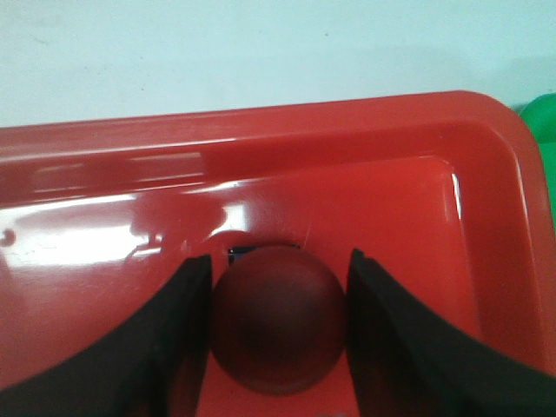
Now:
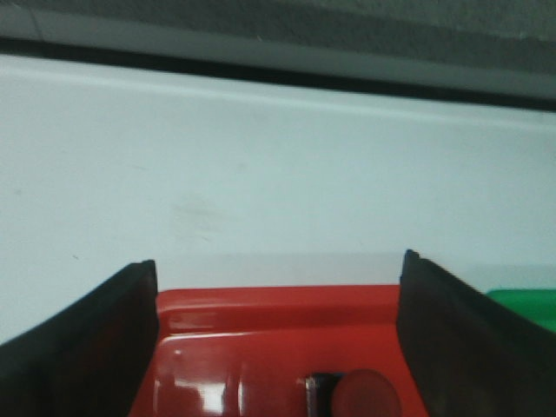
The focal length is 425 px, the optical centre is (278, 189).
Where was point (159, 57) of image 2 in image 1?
out of view
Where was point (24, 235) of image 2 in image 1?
out of view
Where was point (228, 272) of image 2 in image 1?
[87, 97]
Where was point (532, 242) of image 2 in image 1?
out of view
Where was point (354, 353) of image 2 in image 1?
[310, 210]
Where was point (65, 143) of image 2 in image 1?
out of view
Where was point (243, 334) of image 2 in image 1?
[123, 196]
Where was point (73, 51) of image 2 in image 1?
out of view
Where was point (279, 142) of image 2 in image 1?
out of view
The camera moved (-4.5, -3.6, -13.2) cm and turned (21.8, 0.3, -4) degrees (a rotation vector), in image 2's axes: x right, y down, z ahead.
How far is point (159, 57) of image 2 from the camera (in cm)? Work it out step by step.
In image 1: out of view, so can't triangulate
Depth ~ 37.4 cm
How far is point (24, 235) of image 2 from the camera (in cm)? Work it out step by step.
In image 1: out of view, so can't triangulate
Depth ~ 29.9 cm
